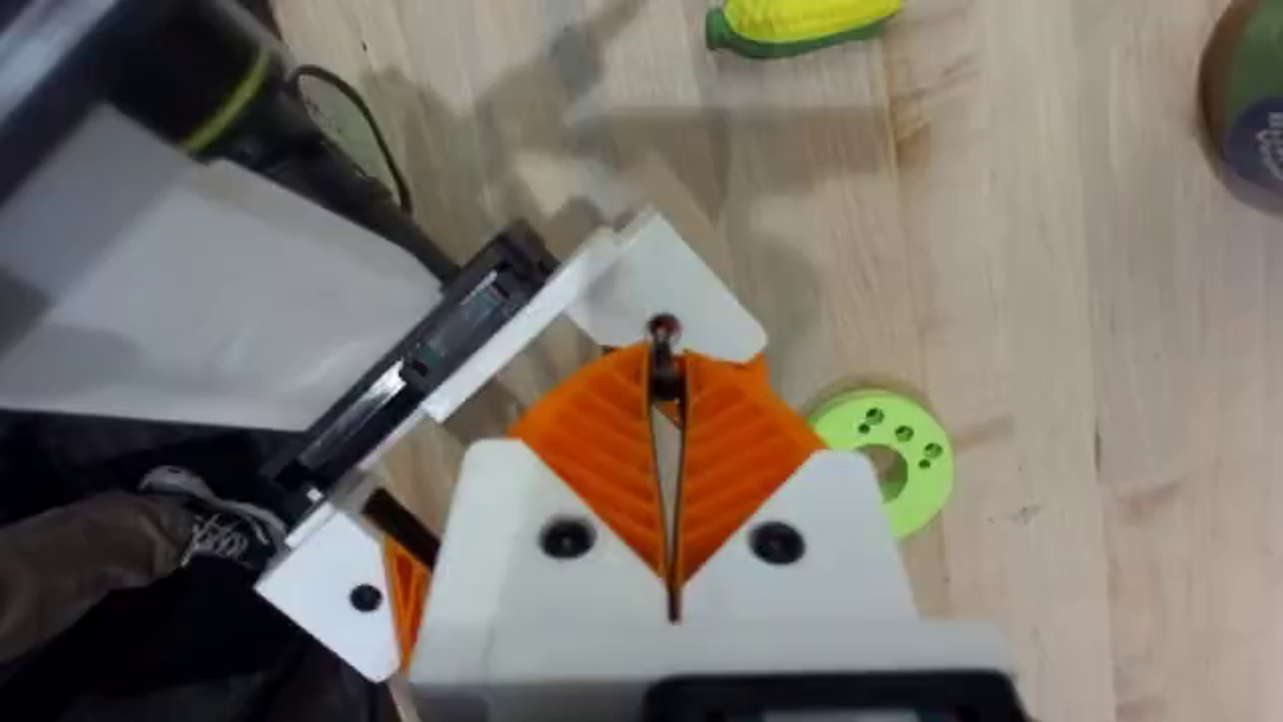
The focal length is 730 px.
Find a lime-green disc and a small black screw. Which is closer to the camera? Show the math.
Lime-green disc: pixel (867, 420), depth ≈ 39.5 cm
Small black screw: pixel (367, 598), depth ≈ 23.3 cm
Comparison: 23.3 < 39.5
Answer: small black screw
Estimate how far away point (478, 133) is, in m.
0.373
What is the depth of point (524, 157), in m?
0.376
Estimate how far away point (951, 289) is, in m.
0.390
